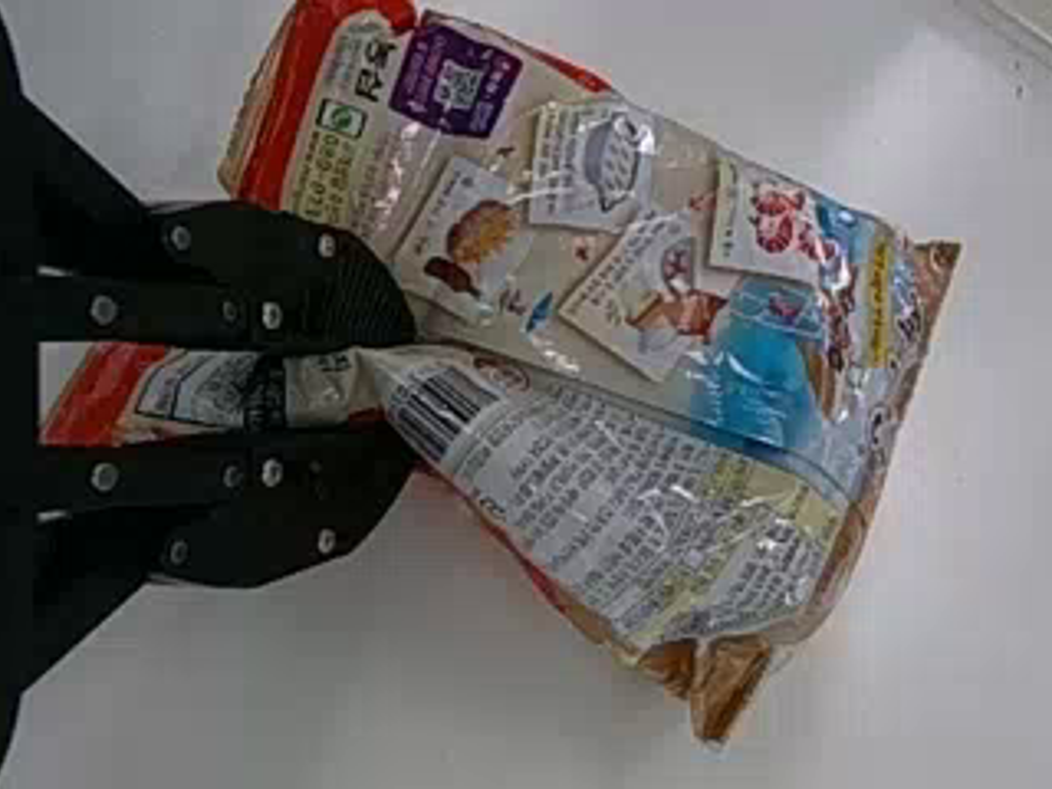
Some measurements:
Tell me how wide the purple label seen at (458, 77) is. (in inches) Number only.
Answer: 1.1
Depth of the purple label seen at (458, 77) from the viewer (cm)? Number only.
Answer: 18.4
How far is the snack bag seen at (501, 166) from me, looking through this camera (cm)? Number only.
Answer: 18.2
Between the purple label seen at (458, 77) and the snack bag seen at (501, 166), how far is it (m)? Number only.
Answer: 0.026
